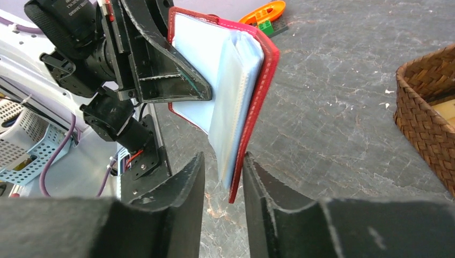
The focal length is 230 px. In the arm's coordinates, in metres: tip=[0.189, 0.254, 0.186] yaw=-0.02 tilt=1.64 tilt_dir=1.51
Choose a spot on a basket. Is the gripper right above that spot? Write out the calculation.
Basket: at (425, 75)
Where the gripper would land: (223, 155)
Offset right in the picture ≈ 0.186 m
Offset up in the picture ≈ 0.125 m
Picture right, in the arm's axes = (cos(yaw), sin(yaw)) = (cos(-0.02), sin(-0.02)) = (1.000, -0.020)
Picture up, in the arm's axes = (-sin(yaw), cos(yaw)) = (0.020, 1.000)
Move = offset right · picture right + offset up · picture up = 0.186 · (1.000, -0.020) + 0.125 · (0.020, 1.000) = (0.189, 0.121) m
Goal = tip + move = (0.189, 0.254) + (0.189, 0.121) = (0.378, 0.375) m
Length of the move = √(0.189² + 0.121²) = 0.224 m
Lined up (within 0.02 m)? 0.224 ≥ 0.02, so no
